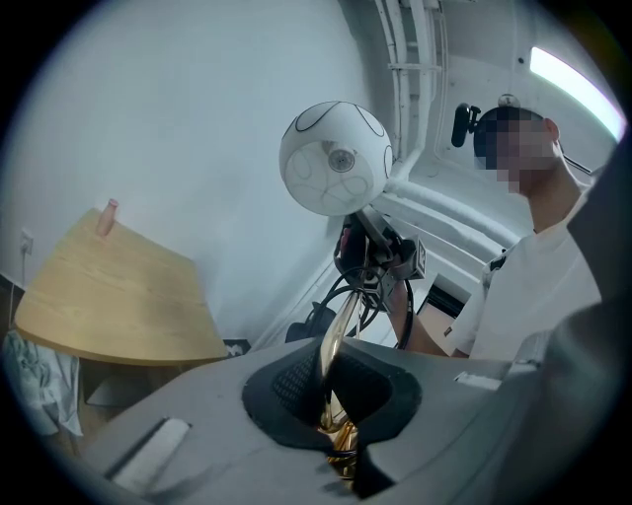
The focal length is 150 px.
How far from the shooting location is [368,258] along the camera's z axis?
259mm

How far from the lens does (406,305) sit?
0.768ft

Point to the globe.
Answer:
(336, 159)

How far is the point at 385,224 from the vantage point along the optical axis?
0.726 feet

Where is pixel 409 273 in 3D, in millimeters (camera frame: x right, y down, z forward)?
(149, 34, 217)

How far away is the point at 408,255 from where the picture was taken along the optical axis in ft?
0.724

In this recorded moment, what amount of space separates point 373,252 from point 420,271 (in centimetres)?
8.8

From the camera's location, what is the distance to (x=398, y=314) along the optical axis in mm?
231

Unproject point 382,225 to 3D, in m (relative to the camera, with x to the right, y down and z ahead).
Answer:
(0.103, -0.043, 0.219)

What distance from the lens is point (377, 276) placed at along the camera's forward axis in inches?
8.60

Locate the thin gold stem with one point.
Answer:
(336,347)

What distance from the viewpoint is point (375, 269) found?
226mm

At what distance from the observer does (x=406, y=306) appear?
23.4cm
